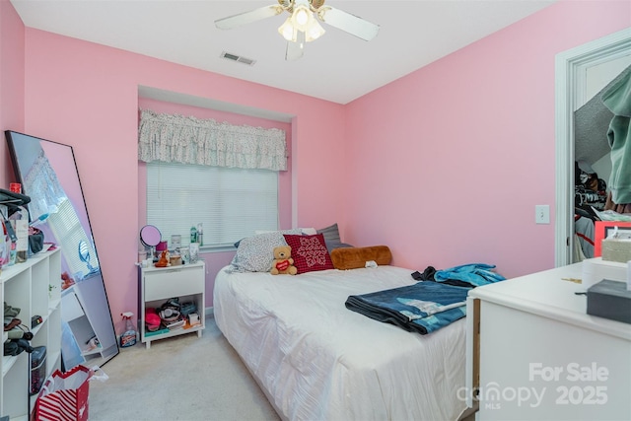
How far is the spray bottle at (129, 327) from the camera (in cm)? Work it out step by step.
Edge pixels: (128, 311), (128, 347)
Real size ≈ 30.8 cm
Size in pixels = 347 - 311 = 36 px
Focal length ≈ 290 px
Depth = focal length × real size / size in pixels = 290 × 30.8 / 36 = 248.1 cm
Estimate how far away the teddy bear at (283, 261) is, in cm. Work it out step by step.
Edge pixels: (283, 245), (283, 274)
Real size ≈ 26.0 cm
Size in pixels = 274 - 245 = 29 px
Depth = focal length × real size / size in pixels = 290 × 26.0 / 29 = 260.0 cm
